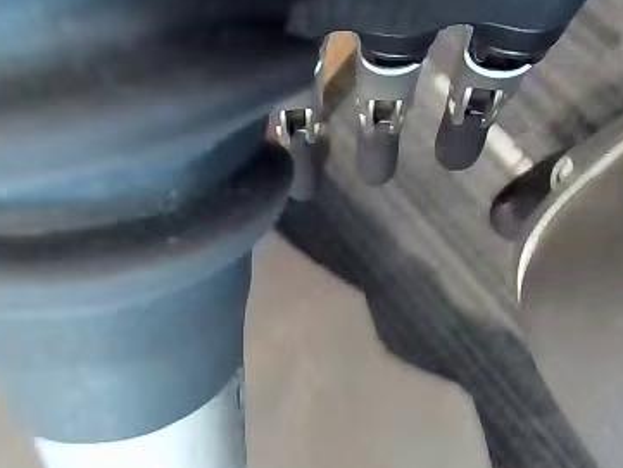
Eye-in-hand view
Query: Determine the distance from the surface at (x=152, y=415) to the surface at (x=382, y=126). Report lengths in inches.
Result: About 5.2 in
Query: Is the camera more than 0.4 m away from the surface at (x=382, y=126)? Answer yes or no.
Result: No
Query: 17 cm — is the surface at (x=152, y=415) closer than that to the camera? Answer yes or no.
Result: Yes
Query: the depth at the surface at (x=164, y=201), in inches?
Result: About 2.3 in
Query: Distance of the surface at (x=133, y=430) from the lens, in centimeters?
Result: About 6.9 cm
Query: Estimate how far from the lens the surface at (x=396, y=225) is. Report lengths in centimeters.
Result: About 63.2 cm
